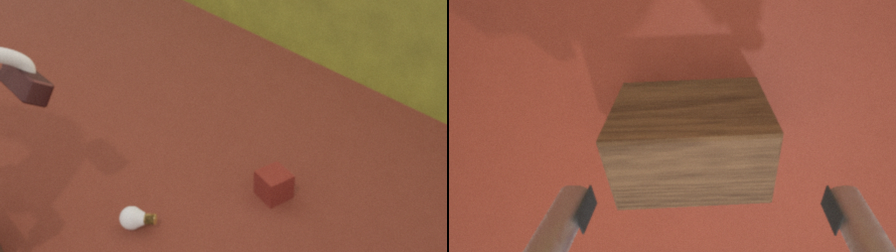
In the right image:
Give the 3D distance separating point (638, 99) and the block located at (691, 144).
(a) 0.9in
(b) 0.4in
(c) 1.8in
(c)
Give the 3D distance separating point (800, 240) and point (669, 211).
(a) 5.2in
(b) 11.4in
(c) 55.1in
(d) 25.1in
(a)
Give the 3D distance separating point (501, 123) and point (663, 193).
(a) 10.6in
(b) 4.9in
(b)
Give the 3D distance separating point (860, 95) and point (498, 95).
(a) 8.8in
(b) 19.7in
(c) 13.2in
(a)
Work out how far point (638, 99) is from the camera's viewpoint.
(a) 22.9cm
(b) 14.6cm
(b)
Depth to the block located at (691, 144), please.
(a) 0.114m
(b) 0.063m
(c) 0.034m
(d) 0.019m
(a)
